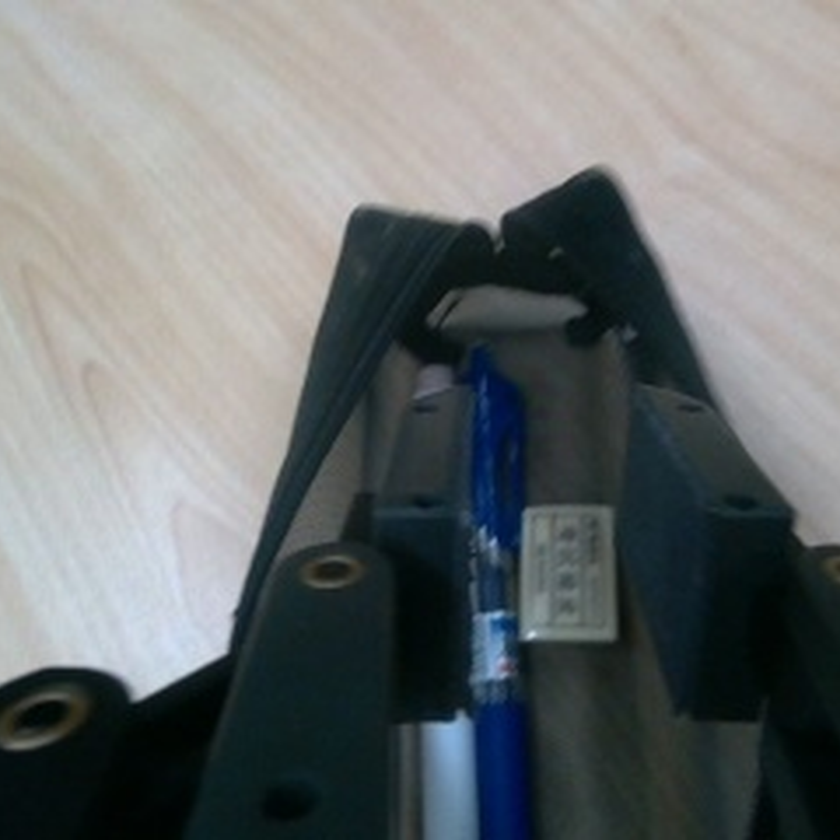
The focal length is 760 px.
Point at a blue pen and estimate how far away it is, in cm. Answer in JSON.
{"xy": [495, 526], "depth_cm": 19.3}
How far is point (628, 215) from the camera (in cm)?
16.4
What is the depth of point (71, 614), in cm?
20.6
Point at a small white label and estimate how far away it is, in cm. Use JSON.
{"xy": [568, 575], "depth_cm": 19.4}
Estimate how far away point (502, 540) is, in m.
0.193
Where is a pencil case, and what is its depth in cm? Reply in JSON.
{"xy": [505, 330], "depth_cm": 22.3}
